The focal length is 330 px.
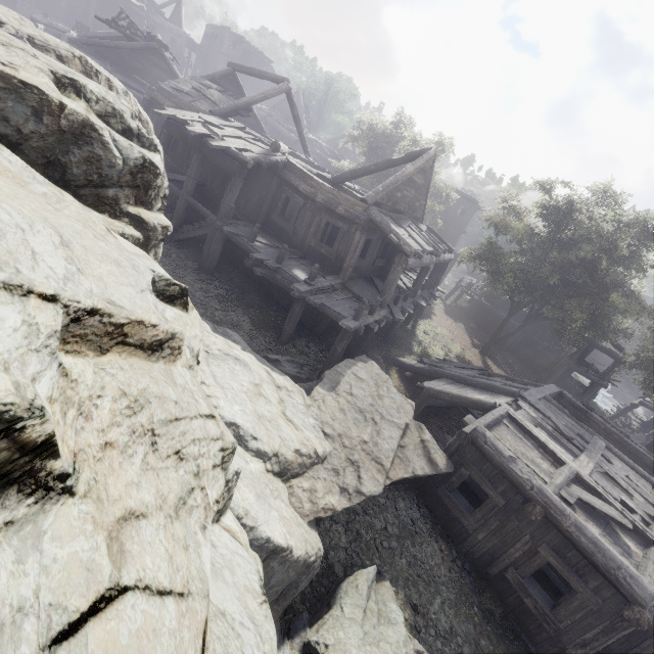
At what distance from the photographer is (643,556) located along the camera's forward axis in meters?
7.72

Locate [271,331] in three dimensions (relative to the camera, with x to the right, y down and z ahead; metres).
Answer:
(-2.23, 0.18, 13.09)

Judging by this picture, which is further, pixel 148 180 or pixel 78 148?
pixel 148 180

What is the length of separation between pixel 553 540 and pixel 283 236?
44.3 feet

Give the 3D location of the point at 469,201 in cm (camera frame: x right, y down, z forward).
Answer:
(1414, -1242, 3244)

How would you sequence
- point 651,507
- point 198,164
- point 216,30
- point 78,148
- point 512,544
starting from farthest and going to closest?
point 216,30, point 198,164, point 651,507, point 512,544, point 78,148

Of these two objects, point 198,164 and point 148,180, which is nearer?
point 148,180

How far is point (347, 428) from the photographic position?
8008mm

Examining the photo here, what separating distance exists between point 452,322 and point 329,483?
24510 mm

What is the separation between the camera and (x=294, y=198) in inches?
551

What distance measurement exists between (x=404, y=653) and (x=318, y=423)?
4250 millimetres

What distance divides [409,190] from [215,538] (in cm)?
1571

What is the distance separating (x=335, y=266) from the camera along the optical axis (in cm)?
1362

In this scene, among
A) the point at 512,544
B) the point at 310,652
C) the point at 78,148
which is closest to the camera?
the point at 78,148

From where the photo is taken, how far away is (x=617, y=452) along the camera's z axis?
1188 cm

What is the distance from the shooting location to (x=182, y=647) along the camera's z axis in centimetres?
142

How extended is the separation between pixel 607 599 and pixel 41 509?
10.4 m

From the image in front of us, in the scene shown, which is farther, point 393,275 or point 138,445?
point 393,275

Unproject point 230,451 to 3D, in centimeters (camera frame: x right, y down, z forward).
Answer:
(-80, 103, 271)

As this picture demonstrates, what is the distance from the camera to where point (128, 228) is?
18.0ft

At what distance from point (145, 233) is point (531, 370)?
102ft

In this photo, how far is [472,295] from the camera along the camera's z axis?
33656 mm

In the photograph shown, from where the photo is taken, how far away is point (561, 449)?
32.7ft
